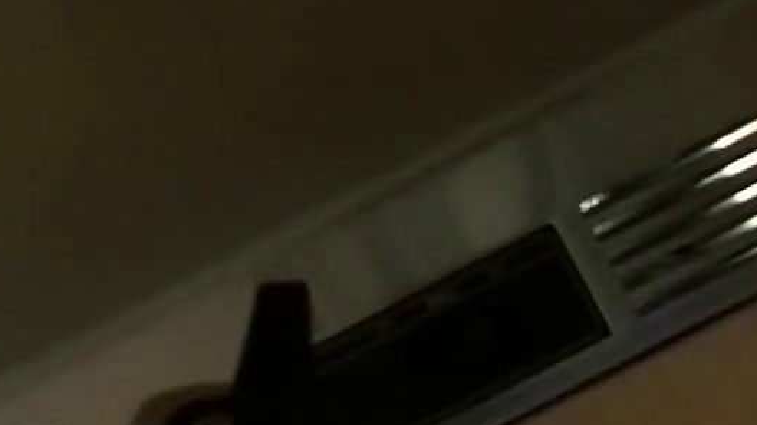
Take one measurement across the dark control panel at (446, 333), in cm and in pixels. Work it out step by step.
Physical span: about 3.1 cm
Endpoints: (423, 288), (482, 401)
Span in pixels = sqrt((482 - 423)^2 + (401 - 288)^2) = 127 px
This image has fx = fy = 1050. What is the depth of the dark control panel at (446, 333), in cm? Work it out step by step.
Depth = focal length * physical span / span in pixels = 1050 * 3.1 / 127 = 25.6 cm
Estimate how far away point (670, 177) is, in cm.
25.5
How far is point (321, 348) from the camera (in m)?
0.259
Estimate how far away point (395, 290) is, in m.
0.258
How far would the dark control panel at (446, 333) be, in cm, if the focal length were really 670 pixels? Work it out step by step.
Depth = focal length * physical span / span in pixels = 670 * 3.1 / 127 = 16.4 cm
